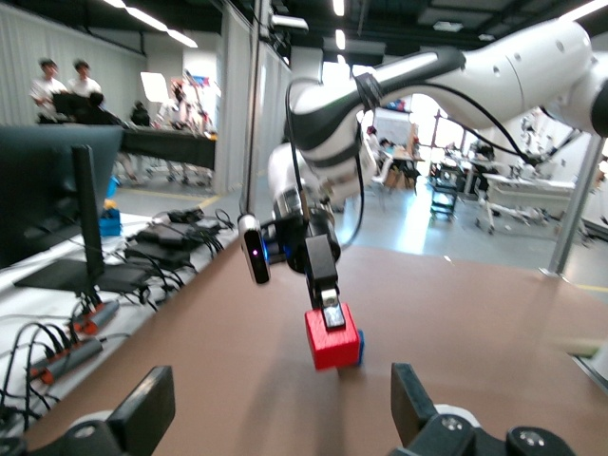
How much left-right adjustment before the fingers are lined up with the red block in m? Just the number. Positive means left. -0.044
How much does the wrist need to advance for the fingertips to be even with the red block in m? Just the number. 0.289
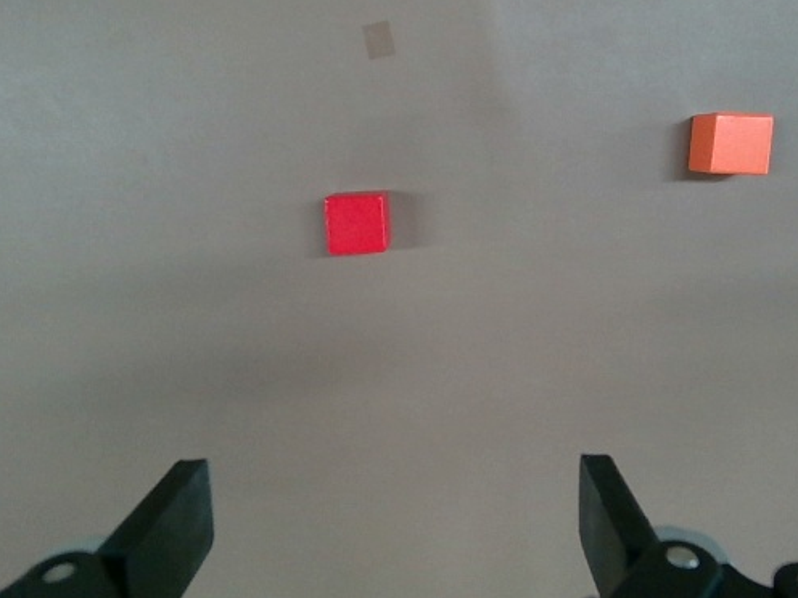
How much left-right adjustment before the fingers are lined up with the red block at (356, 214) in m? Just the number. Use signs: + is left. 0.058
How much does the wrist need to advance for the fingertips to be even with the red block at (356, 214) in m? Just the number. 0.357
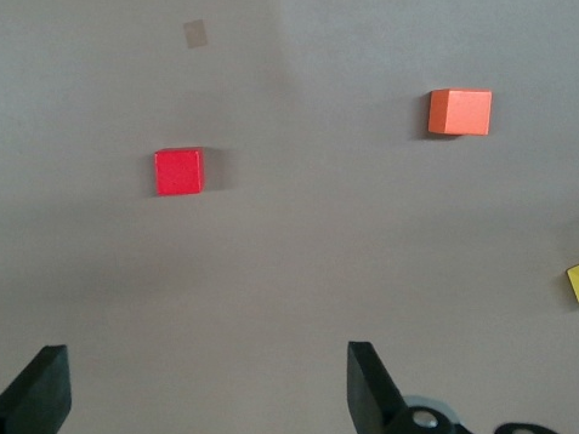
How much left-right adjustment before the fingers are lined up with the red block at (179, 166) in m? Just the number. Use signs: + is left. 0.058
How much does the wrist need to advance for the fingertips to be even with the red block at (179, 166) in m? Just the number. 0.358
